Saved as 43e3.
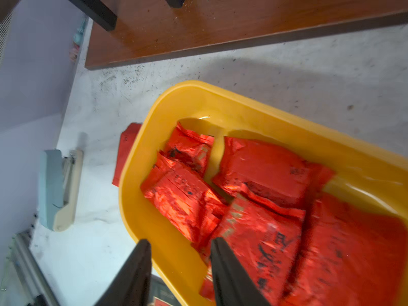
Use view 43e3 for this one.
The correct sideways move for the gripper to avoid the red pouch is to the left.
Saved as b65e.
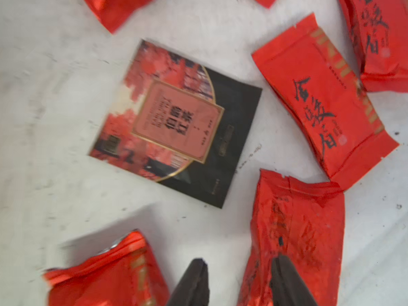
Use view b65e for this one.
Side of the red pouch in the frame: right.
